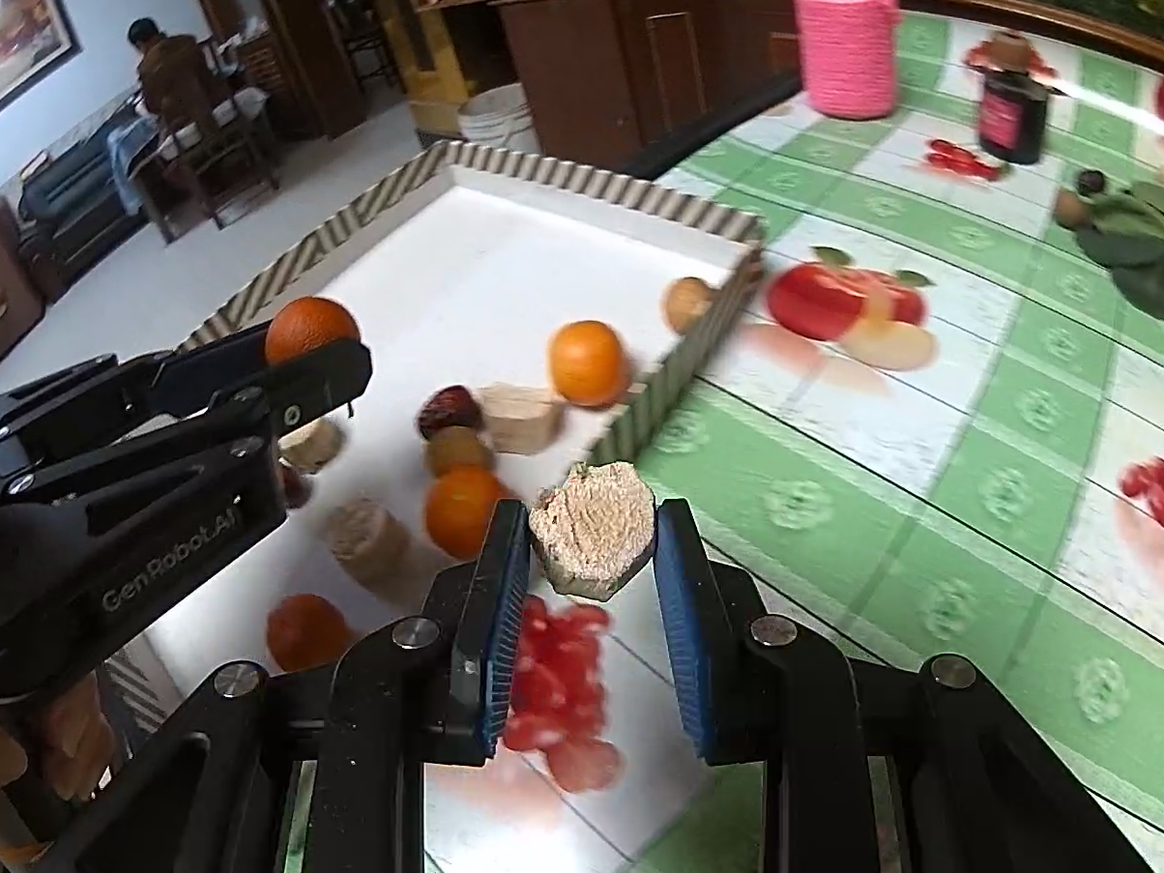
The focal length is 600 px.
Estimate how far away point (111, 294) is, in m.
2.59
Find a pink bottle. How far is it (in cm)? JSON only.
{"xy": [846, 6], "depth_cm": 33.9}
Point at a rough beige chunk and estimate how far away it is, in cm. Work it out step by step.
Pixel: (594, 525)
Endpoints: (546, 572), (645, 485)
Size in the image = sqrt((645 - 546)^2 + (572 - 485)^2) = 132 px
Actual size: about 2.6 cm
Distance = focal length * actual size / size in the image = 600 * 2.6 / 132 = 11.8 cm
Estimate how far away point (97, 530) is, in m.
0.08
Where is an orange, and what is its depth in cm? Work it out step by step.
Pixel: (588, 367)
Endpoints: (581, 321), (595, 407)
Size in the image = sqrt((595 - 581)^2 + (407 - 321)^2) = 87 px
Actual size: about 3.5 cm
Distance = focal length * actual size / size in the image = 600 * 3.5 / 87 = 24.1 cm
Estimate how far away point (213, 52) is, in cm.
249.6
